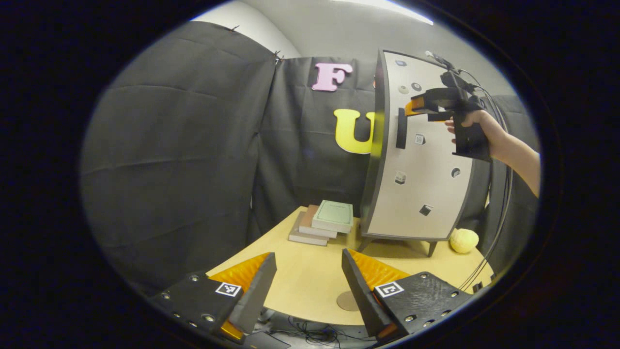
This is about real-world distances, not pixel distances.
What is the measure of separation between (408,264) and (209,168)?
3.763ft

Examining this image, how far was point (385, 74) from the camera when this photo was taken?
0.400 metres

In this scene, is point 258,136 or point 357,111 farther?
point 258,136

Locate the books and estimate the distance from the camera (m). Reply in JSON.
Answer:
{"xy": [324, 222], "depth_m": 0.648}

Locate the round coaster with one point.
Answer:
[348,301]

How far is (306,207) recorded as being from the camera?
1084mm

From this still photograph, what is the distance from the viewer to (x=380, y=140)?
493 mm

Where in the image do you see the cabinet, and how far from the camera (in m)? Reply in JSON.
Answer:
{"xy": [416, 155], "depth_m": 0.422}

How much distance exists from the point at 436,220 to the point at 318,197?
761 millimetres

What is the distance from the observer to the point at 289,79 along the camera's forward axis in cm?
100.7

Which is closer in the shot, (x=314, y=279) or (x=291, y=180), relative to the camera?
(x=314, y=279)

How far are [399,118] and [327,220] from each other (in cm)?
54.7

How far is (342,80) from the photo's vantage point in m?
0.942

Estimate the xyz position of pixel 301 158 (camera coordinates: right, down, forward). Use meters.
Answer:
(-0.052, -0.145, 1.042)

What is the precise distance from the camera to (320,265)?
1.627 ft

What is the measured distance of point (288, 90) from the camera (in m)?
1.019

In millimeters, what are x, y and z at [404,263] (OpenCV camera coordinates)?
(417, 431, 474)

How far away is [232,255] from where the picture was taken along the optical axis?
894mm

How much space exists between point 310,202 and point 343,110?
770 millimetres

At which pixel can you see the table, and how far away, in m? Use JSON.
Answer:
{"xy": [310, 276], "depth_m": 0.429}

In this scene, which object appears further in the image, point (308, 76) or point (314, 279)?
point (308, 76)
